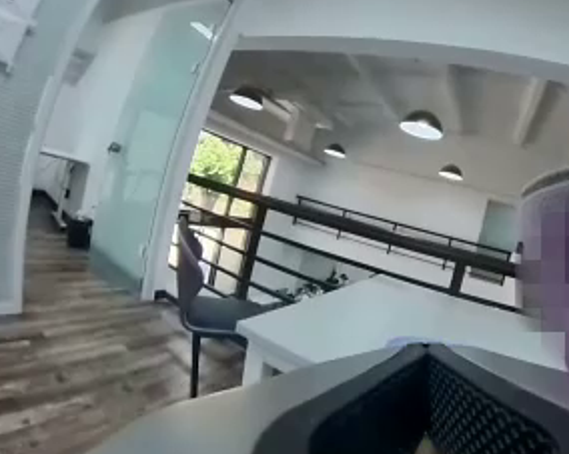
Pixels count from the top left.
- How far off is pixel (x=503, y=225) from whoever took this picture? In cm, please. Roughly is fine. Just the number.
= 570
- If I'm looking through this camera, how far away is pixel (x=193, y=147)? In cm, please. Roughly is fine. Just the number.
= 257
- distance from camera to pixel (x=435, y=271)? In cm, please. Roughly is fine. Just the number.
= 646
- What is the distance between the camera and pixel (x=553, y=145)? In cm, please. Roughly is fine. Just the number.
= 458
- Which sits in front relative to the camera, pixel (x=423, y=143) or pixel (x=139, y=207)?
= pixel (x=139, y=207)
- In this picture, how far from the camera is pixel (x=533, y=135)? In cm, please. Roughly is fine. Just the number.
= 472
- Distance, pixel (x=435, y=271) to pixel (x=553, y=145)? In cm, please. Roughly is fine. Just the number.
= 412
- Estimate, in the real 3D scene, the distance from pixel (x=503, y=225) to pixel (x=139, y=207). In cm, please. Roughly is fine. Just the number.
= 687
